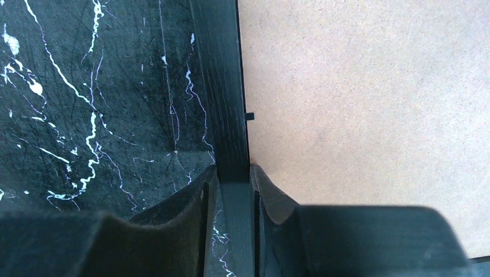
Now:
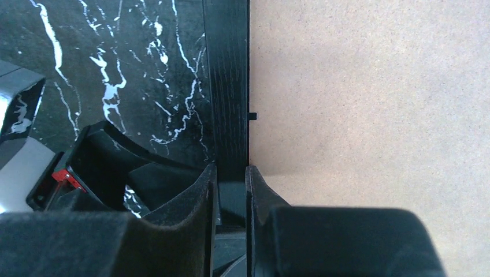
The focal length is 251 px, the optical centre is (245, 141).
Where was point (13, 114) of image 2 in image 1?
moved
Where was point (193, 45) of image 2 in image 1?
[79, 65]
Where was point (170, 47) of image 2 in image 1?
[41, 70]
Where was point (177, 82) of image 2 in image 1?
[67, 118]
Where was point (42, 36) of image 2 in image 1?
out of view
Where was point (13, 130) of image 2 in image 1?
moved
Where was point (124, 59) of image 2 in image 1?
out of view
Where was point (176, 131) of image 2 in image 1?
[83, 181]
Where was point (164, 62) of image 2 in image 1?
[39, 92]
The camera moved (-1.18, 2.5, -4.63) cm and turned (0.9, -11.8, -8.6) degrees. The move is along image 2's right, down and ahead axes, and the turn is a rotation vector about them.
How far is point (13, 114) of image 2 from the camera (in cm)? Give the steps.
Same point in image 1: it moved, so can't triangulate
Depth ≈ 11.1 cm
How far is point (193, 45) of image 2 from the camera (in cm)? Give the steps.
Same point in image 1: (79, 65)
Lens distortion: small
With the camera's turn undone = (79, 65) rotated by (-0.9, 11.8, 8.6) degrees = (157, 59)
Parallax in x = 157 - 193 = -36 px
Pixels from centre = 157 - 245 = -88 px
Depth = (focal length · move right - pixels from centre · move ahead) / parallax = (251 · (-1.18) - (-88) · (-4.63)) / (-36) = (-296.18 - 407.44) / (-36) = -703.62 / (-36) = 19.5 cm
